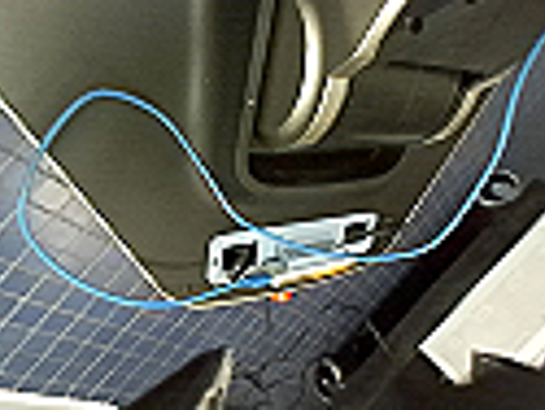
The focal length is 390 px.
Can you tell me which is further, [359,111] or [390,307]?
[390,307]

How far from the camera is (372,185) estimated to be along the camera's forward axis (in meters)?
0.417

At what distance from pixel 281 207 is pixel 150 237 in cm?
13.2

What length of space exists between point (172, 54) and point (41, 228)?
1.532 feet

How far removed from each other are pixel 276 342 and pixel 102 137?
963 millimetres

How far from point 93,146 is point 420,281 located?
135.9 centimetres

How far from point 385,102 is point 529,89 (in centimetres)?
118.0

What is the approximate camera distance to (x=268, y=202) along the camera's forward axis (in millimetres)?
384

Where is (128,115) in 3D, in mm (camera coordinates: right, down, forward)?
(-104, -64, 284)

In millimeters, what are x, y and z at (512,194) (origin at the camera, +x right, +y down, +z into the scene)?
(754, -34, 1224)

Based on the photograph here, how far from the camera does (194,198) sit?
0.340 meters

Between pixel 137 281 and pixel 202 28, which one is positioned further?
pixel 137 281

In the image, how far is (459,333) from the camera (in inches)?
41.99

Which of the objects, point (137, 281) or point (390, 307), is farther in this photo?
point (390, 307)

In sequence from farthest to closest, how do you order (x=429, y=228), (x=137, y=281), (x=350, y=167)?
1. (x=429, y=228)
2. (x=137, y=281)
3. (x=350, y=167)

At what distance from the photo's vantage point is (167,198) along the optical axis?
326mm

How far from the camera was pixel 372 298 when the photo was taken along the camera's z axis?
1291 mm

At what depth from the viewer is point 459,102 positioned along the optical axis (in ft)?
1.085

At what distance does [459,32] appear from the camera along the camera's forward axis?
0.742 feet

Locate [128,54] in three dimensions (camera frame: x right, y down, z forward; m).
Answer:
(-0.099, -0.103, 0.271)

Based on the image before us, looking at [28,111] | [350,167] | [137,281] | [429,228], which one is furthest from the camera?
[429,228]

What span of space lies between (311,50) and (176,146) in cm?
12.9

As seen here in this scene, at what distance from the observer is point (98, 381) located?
32.73 inches
